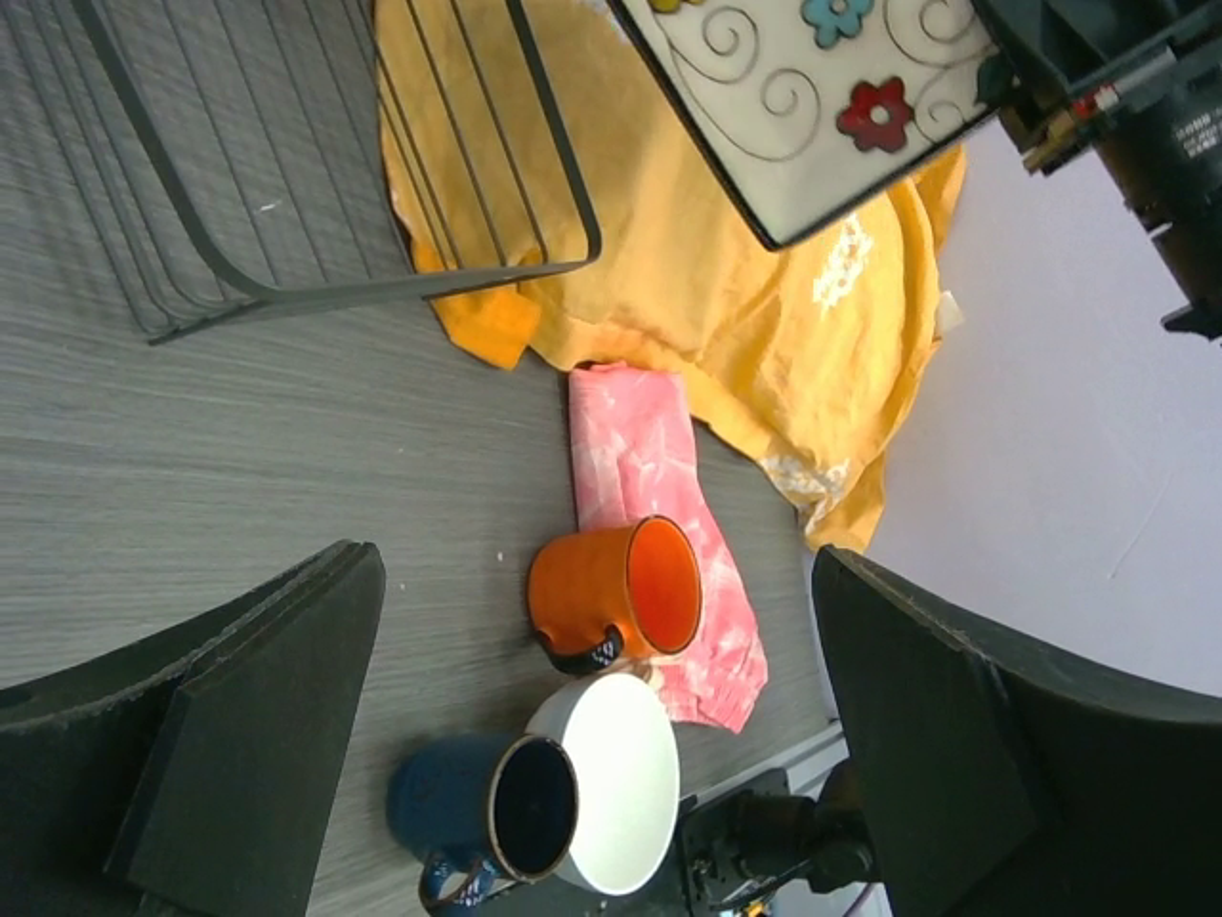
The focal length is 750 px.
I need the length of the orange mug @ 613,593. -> roughly 0.11 meters
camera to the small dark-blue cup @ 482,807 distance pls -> roughly 0.33 meters
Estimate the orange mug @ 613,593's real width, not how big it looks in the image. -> roughly 0.08 meters
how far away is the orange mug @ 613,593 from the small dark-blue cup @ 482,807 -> roughly 0.15 meters
